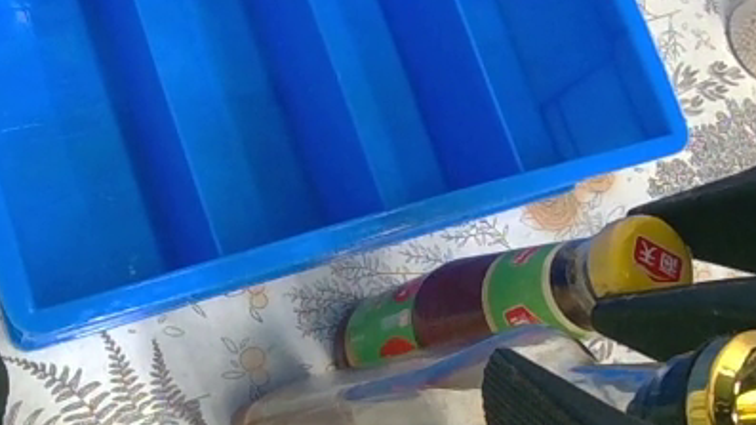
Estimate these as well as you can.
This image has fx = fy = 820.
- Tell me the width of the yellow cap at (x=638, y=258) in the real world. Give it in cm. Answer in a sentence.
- A grasp on the yellow cap at (x=638, y=258) requires a jaw opening of about 3cm.
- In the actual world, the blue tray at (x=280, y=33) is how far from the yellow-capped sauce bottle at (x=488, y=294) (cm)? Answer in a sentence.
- A string stretched from the blue tray at (x=280, y=33) to the yellow-capped sauce bottle at (x=488, y=294) would measure 19cm.
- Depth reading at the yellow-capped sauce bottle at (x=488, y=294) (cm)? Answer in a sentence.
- From the viewpoint of this photo, the yellow-capped sauce bottle at (x=488, y=294) is 31cm away.
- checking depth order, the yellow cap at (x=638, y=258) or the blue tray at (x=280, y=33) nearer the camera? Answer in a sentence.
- Of the yellow cap at (x=638, y=258) and the blue tray at (x=280, y=33), nearest the camera position is the yellow cap.
